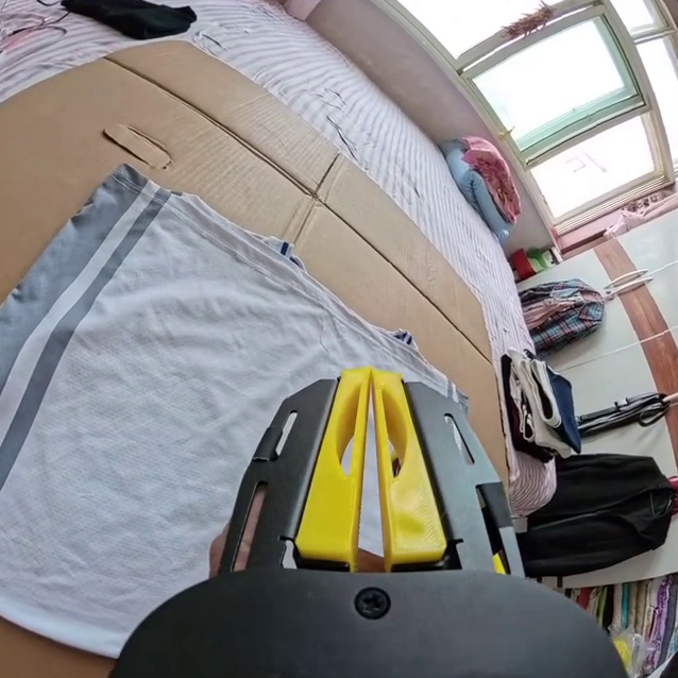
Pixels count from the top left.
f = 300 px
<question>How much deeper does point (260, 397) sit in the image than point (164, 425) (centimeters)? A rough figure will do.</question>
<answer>by 7 centimetres</answer>
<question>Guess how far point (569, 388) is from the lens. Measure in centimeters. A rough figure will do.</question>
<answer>I'd estimate 90 centimetres.</answer>
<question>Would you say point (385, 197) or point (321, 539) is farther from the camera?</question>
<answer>It would be point (385, 197).</answer>
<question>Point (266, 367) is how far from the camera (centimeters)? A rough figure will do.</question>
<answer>The depth is 29 centimetres.</answer>
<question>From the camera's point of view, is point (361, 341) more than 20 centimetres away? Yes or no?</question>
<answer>yes</answer>
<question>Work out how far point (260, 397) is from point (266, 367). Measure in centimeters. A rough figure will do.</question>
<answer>Close to 3 centimetres.</answer>
